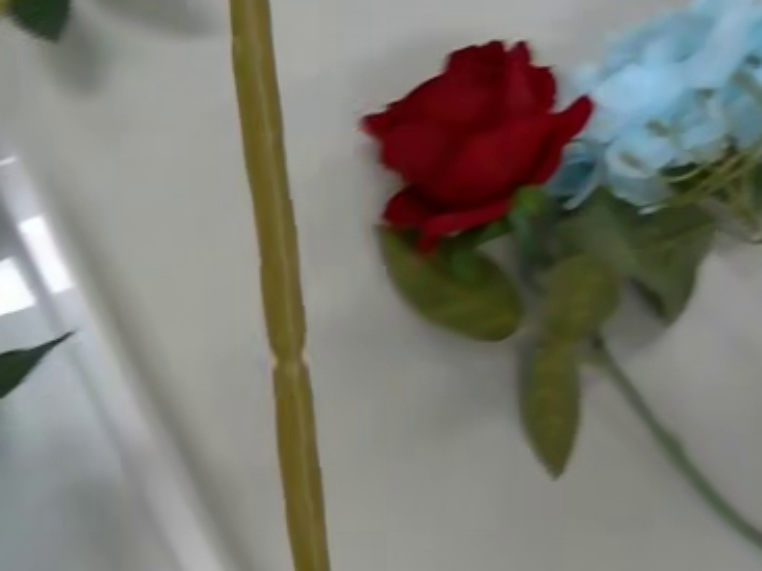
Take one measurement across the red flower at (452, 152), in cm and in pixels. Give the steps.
True span: about 8.0 cm
Endpoints: (394, 195), (553, 78)
Span in pixels = sqrt((553 - 394)^2 + (195 - 78)^2) = 197 px
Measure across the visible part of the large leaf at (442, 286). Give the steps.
True span: about 6.1 cm
Endpoints: (388, 272), (521, 307)
Span in pixels = sqrt((521 - 388)^2 + (307 - 272)^2) = 138 px
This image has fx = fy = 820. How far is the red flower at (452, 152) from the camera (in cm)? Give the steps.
Depth = focal length * true span / span in pixels = 820 * 8.0 / 197 = 33.3 cm
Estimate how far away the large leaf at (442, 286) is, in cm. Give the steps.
Depth = focal length * true span / span in pixels = 820 * 6.1 / 138 = 36.2 cm
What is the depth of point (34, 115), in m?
0.35
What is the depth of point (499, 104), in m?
0.31
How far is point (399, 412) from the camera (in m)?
0.36
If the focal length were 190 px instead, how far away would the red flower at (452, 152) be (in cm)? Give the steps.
Depth = focal length * true span / span in pixels = 190 * 8.0 / 197 = 7.7 cm
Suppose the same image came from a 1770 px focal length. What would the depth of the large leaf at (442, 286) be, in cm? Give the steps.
Depth = focal length * true span / span in pixels = 1770 * 6.1 / 138 = 78.2 cm
